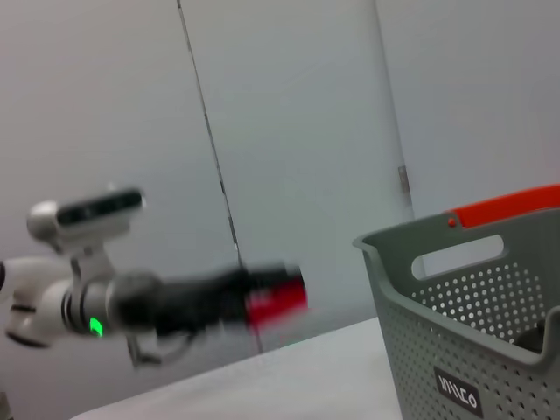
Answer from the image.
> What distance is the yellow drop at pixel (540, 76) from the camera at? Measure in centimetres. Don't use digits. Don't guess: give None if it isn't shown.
None
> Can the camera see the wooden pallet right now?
no
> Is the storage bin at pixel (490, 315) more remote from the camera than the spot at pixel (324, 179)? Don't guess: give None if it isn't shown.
no
